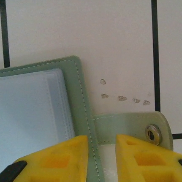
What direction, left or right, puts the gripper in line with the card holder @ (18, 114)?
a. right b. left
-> b
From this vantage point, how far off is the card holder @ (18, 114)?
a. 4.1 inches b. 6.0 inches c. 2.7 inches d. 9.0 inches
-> a
